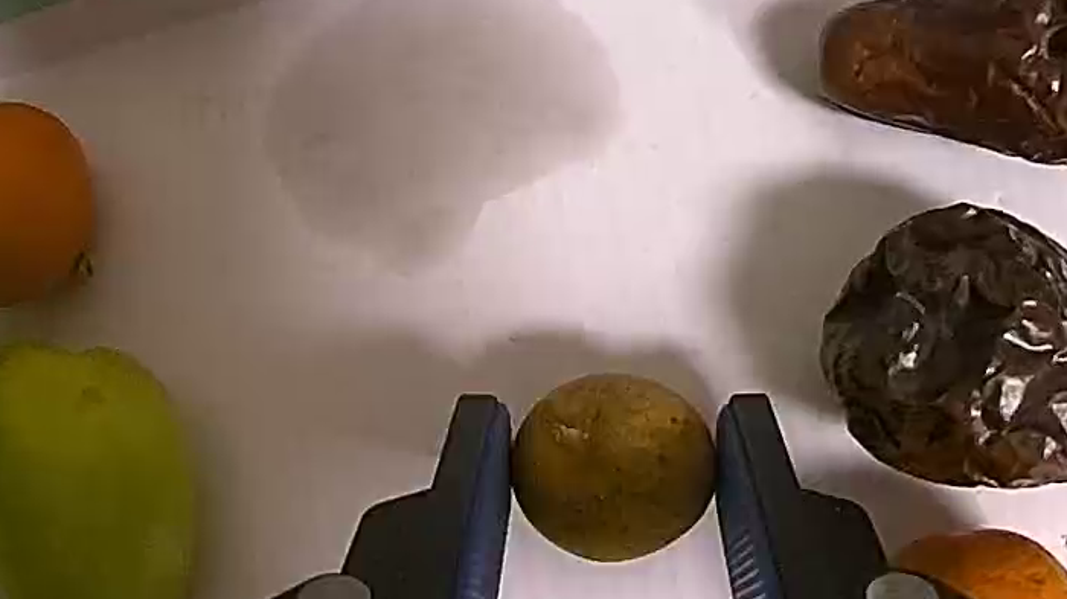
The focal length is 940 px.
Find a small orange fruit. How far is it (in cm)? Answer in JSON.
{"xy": [0, 198], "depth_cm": 12.9}
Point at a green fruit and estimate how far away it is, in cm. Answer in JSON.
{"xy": [76, 473], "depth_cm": 10.9}
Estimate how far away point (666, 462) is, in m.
0.11
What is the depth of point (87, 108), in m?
0.16
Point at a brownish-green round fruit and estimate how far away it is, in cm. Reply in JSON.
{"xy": [610, 453], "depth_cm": 11.1}
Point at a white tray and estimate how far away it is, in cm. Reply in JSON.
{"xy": [433, 116], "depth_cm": 15.0}
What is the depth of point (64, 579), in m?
0.11
